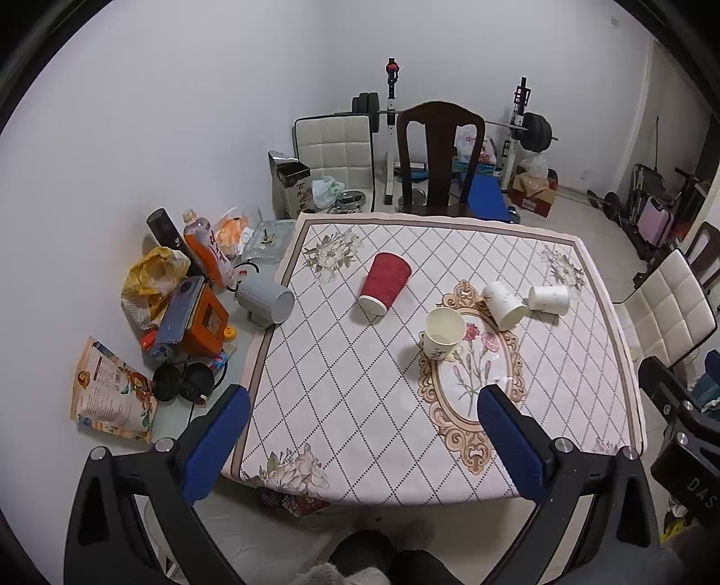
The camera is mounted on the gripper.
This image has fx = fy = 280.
> Give the pixel coordinates of the floral tablecloth.
x=351, y=405
> Hey, which is nearer the camera, point x=533, y=153 or the dark wooden chair at pixel x=439, y=158? Tell me briefly.
I'd say the dark wooden chair at pixel x=439, y=158.
> Length of the straight line joining point x=339, y=451 and the white cup at pixel x=444, y=332? Tell me briefly.
About 26.0 cm.
> Give me the range from the camera to point x=399, y=467. Tell me briefly.
It's roughly 38.2 cm from the lens.
